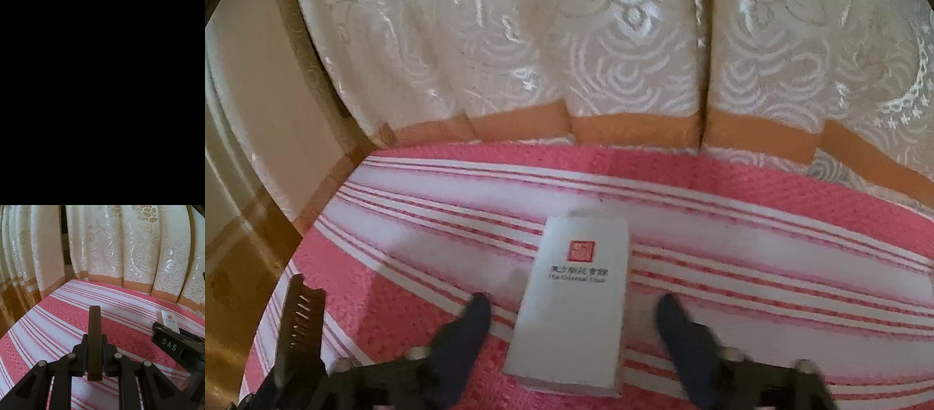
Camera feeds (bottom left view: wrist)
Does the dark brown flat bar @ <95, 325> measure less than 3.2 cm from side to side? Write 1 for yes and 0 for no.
1
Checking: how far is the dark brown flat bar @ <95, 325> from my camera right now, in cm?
approx. 11.6 cm
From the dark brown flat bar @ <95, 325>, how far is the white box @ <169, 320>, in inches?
approx. 6.3 in
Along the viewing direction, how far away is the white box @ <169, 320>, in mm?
approx. 154 mm
